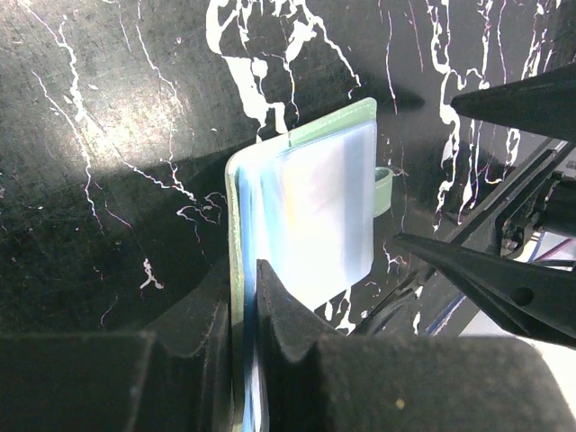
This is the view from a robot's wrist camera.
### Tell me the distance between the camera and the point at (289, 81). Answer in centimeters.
About 16.6 centimetres from the camera.

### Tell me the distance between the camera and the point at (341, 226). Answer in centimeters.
About 19.5 centimetres from the camera.

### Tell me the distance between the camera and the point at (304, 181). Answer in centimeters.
About 16.6 centimetres from the camera.

